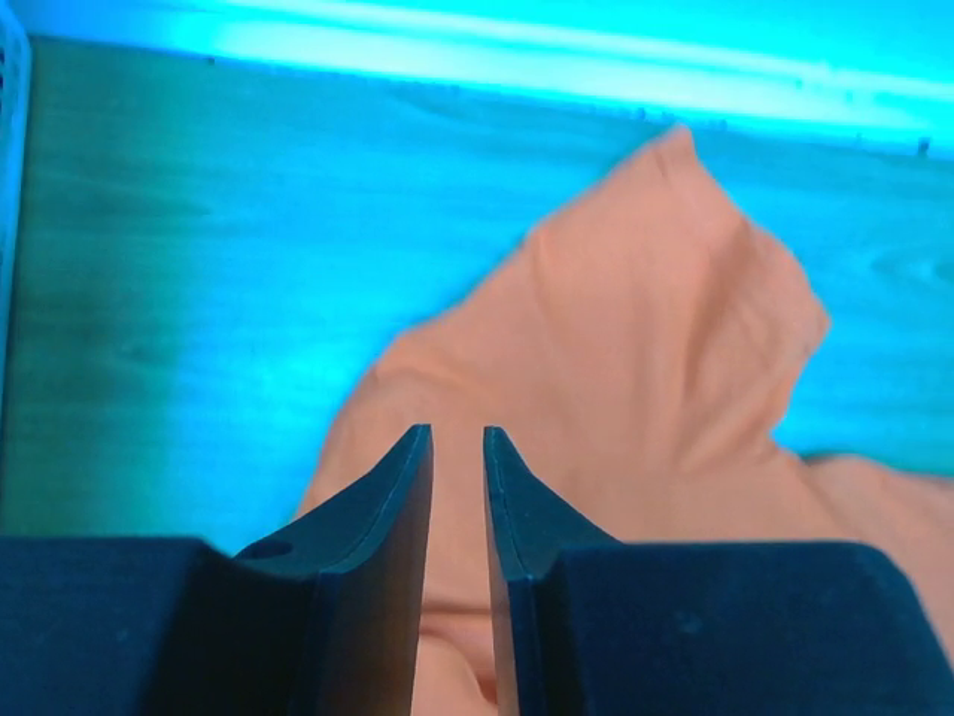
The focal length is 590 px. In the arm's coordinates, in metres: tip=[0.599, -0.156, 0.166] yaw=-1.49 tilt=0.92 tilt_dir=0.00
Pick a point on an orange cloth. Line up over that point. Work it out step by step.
Orange cloth: at (637, 346)
Going straight down, the gripper lands at: (441, 415)
Error right in the picture ≈ 0.099 m
Error up in the picture ≈ 0.033 m
Picture right, in the arm's axes = (cos(yaw), sin(yaw)) = (cos(-1.49), sin(-1.49)) = (0.081, -0.997)
Picture up, in the arm's axes = (-sin(yaw), cos(yaw)) = (0.997, 0.081)
Move = error right × picture right + error up × picture up = 0.099 × (0.081, -0.997) + 0.033 × (0.997, 0.081) = (0.041, -0.096) m
New position = tip + move = (0.599, -0.156) + (0.041, -0.096) = (0.640, -0.252) m
Length of the move = √(0.041² + (-0.096)²) = 0.104 m
Lined up already (within 0.02 m)? 0.104 ≥ 0.02, so no
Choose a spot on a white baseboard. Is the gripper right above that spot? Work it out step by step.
White baseboard: at (753, 93)
Going straight down, the gripper lands at: (441, 415)
Error right in the picture ≈ 0.167 m
Error up in the picture ≈ 0.169 m
Picture right, in the arm's axes = (cos(yaw), sin(yaw)) = (cos(-1.49), sin(-1.49)) = (0.081, -0.997)
Picture up, in the arm's axes = (-sin(yaw), cos(yaw)) = (0.997, 0.081)
Move = error right × picture right + error up × picture up = 0.167 × (0.081, -0.997) + 0.169 × (0.997, 0.081) = (0.182, -0.153) m
New position = tip + move = (0.599, -0.156) + (0.182, -0.153) = (0.781, -0.309) m
Length of the move = √(0.182² + (-0.153)²) = 0.238 m
Lined up (within 0.02 m)? 0.238 ≥ 0.02, so no
